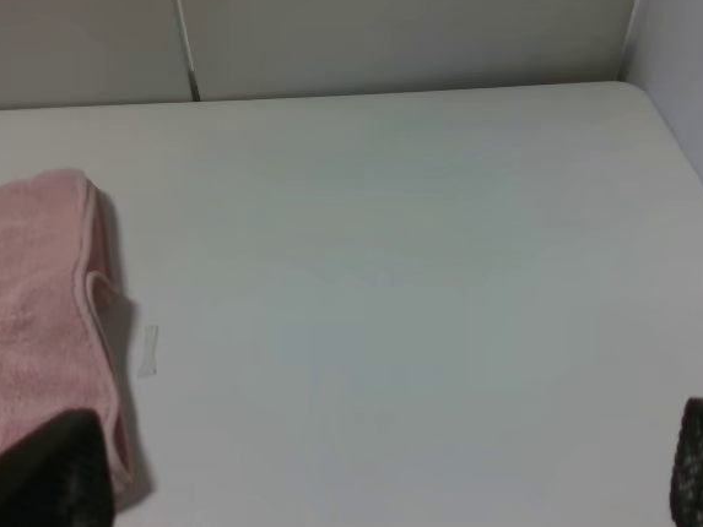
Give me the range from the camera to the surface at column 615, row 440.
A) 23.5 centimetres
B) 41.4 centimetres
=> B) 41.4 centimetres
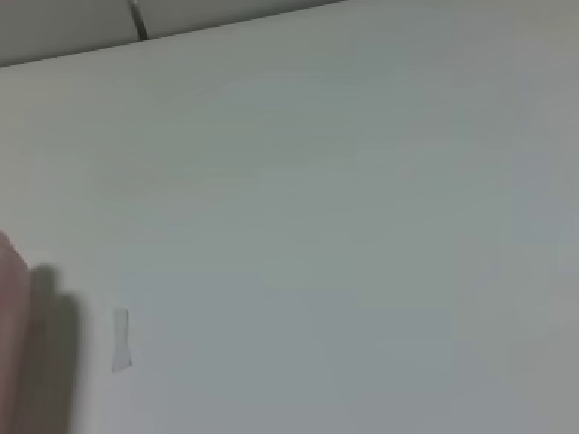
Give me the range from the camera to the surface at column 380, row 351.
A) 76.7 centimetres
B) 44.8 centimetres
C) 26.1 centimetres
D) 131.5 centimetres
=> B) 44.8 centimetres
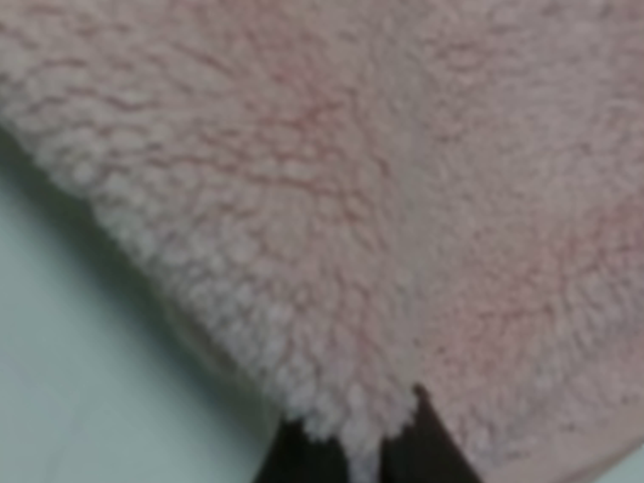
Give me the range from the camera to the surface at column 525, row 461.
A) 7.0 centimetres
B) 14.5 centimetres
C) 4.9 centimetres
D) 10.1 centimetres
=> B) 14.5 centimetres
